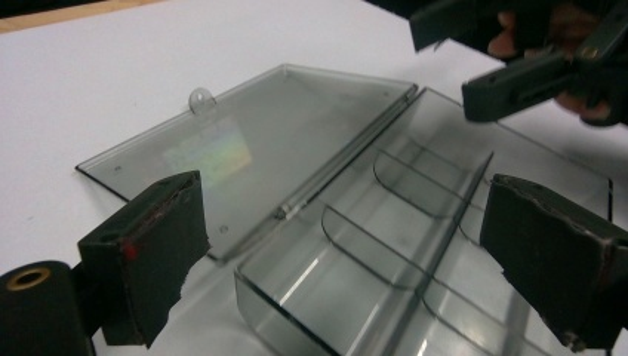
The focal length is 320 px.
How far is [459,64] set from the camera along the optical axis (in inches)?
14.41

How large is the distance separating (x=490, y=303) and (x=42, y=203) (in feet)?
0.79

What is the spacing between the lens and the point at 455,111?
0.22 meters

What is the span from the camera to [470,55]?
0.39 meters

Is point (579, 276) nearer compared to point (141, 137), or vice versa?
point (579, 276)

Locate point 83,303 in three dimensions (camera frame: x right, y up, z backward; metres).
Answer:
(-0.041, -0.022, -0.057)

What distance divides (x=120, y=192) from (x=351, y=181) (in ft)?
0.44

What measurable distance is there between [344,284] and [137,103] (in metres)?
0.19

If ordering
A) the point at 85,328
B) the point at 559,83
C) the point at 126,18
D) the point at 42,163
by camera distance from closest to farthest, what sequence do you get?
the point at 85,328 → the point at 559,83 → the point at 42,163 → the point at 126,18

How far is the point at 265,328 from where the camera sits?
127 mm

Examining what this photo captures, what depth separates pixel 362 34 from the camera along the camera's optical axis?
0.38 m

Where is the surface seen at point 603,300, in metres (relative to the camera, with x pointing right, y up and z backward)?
(0.056, -0.024, -0.062)

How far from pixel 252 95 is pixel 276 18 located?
158 mm

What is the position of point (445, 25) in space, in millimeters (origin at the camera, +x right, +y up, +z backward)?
(83, 97, -203)

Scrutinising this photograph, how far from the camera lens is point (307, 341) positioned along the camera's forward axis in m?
0.10

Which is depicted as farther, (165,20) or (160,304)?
(165,20)

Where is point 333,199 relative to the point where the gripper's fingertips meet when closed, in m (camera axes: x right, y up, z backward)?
(0.002, -0.005, -0.078)

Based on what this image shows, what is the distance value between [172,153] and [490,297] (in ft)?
0.67

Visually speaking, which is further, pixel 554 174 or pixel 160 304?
pixel 554 174

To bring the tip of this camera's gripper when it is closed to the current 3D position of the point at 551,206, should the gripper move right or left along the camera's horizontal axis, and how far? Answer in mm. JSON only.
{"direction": "right", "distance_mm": 45}

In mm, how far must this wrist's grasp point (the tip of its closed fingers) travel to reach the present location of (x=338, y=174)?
37

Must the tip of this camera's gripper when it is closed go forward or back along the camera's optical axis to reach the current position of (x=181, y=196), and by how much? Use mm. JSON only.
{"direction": "back", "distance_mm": 34}

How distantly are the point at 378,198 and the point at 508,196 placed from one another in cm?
12.2

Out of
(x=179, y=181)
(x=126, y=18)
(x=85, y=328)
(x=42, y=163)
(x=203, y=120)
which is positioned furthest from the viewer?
(x=126, y=18)

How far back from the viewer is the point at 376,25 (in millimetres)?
400

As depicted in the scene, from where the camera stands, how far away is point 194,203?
0.281ft

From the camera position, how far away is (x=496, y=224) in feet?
0.29
